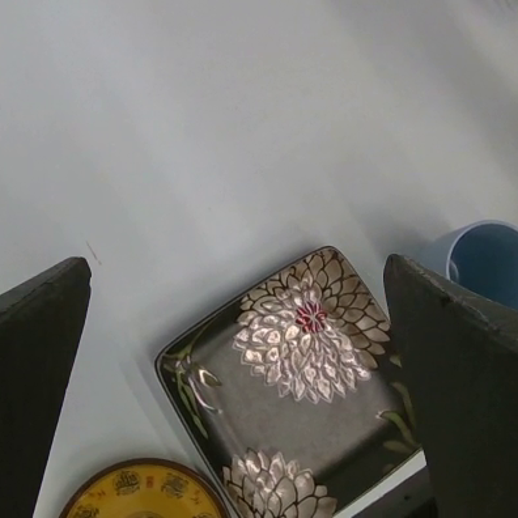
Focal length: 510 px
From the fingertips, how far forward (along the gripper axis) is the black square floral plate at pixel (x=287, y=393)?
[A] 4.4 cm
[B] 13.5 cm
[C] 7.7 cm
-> C
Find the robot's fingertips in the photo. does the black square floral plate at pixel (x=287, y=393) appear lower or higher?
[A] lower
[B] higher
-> A
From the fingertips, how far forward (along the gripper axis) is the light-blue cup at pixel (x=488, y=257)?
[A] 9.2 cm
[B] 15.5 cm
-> B
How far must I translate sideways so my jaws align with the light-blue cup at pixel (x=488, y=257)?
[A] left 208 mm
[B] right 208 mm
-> B
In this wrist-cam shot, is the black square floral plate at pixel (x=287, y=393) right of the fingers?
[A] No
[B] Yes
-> B
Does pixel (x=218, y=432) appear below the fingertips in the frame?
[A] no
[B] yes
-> B
